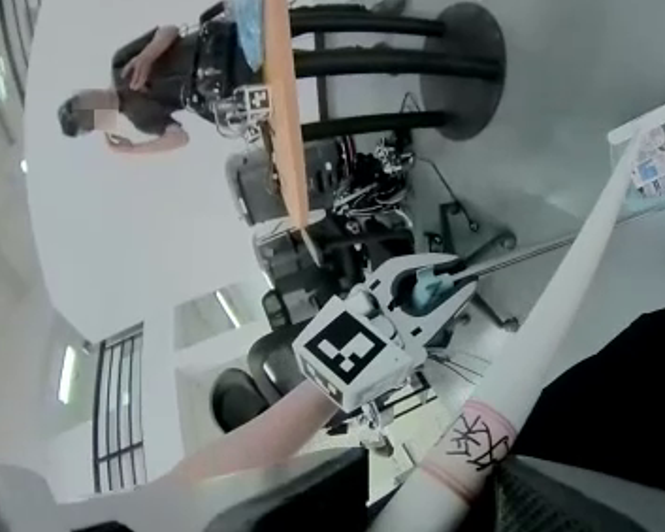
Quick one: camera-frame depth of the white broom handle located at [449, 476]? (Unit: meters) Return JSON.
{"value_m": 0.07}
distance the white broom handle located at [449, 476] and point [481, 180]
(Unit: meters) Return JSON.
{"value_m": 1.21}
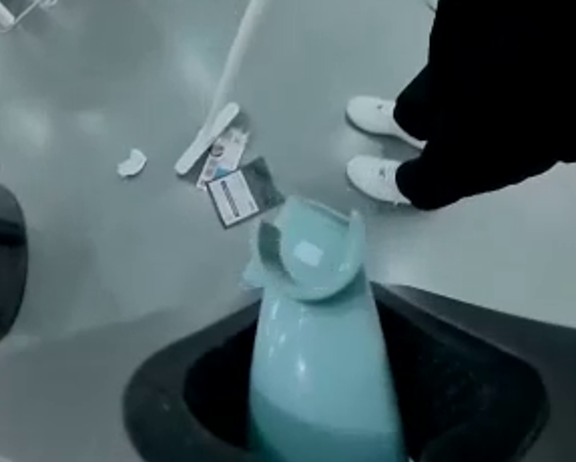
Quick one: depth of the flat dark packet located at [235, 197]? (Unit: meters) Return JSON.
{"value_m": 0.82}
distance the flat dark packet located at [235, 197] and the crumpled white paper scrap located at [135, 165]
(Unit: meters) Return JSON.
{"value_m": 0.33}
